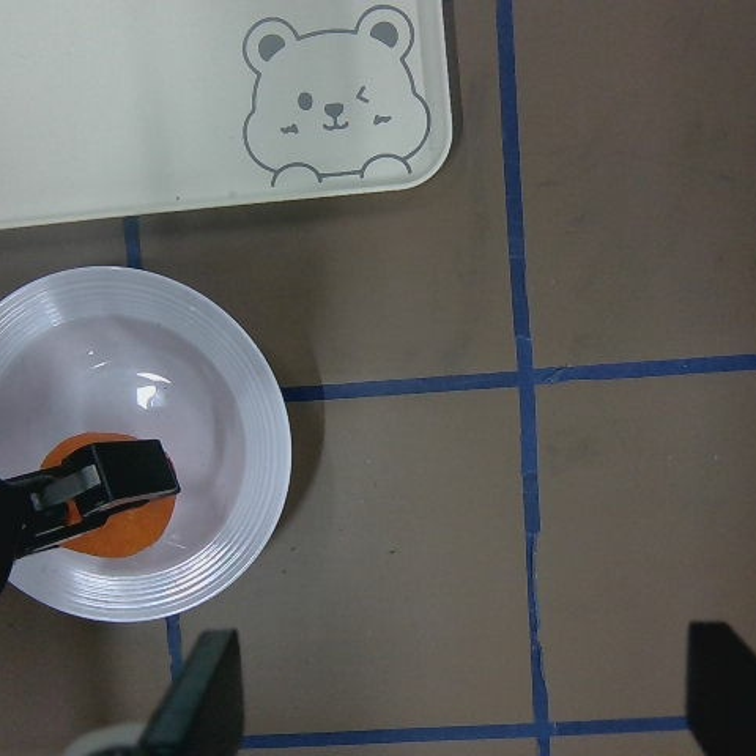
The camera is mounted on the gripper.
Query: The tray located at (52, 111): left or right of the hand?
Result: left
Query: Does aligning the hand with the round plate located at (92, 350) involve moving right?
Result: no
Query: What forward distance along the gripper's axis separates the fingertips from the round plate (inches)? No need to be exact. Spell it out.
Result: twelve inches
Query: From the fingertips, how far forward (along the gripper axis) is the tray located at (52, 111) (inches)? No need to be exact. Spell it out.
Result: thirteen inches
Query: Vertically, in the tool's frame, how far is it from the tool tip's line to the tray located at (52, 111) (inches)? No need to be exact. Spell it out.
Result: up by eight inches
